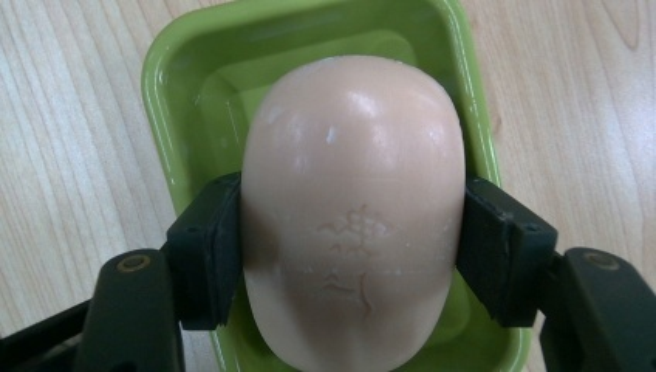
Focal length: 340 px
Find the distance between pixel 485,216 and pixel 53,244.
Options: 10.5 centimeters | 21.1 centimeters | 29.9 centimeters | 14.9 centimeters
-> 14.9 centimeters
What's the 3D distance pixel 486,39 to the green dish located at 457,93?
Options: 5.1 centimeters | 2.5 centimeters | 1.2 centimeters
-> 5.1 centimeters
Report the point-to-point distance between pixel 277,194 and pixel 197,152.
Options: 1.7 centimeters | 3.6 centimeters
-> 3.6 centimeters
